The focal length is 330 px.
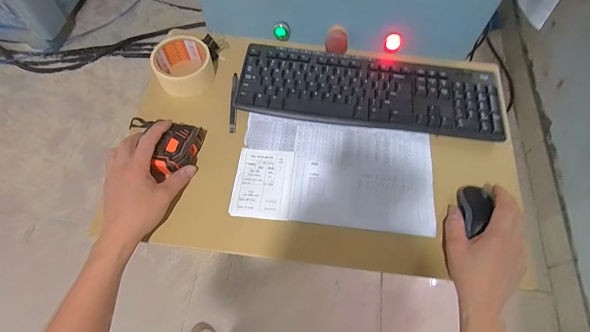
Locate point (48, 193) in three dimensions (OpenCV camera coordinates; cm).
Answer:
(-115.7, 13.0, 155.4)

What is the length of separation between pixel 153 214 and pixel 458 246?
0.397 metres

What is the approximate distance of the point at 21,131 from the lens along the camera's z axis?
1763 mm

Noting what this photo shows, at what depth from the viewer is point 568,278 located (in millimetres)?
1339

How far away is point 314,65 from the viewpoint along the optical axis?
565mm

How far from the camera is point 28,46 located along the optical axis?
192.5 cm

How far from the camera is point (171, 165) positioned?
46.6 centimetres

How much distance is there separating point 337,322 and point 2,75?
7.450 ft

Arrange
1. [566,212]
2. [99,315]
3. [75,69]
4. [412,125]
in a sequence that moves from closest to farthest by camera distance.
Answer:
1. [99,315]
2. [412,125]
3. [566,212]
4. [75,69]

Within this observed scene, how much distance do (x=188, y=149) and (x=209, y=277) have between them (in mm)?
1119

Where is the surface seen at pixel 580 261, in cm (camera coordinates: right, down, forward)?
(112.4, 37.7, 130.5)

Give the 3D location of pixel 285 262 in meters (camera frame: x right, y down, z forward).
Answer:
(-0.043, 0.420, 1.438)

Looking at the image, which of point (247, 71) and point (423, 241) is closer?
point (423, 241)

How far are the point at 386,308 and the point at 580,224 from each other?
0.838 meters

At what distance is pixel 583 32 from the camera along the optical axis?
140.6 cm

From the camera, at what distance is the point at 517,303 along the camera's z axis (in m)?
1.245

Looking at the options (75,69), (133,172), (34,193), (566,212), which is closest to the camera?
(133,172)

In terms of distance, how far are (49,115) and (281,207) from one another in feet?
6.152

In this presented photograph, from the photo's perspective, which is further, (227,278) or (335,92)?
(227,278)

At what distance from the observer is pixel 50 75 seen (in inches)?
75.59

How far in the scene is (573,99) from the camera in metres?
1.419

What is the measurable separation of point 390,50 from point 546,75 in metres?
1.480

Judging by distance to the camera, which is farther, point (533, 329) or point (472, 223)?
point (533, 329)
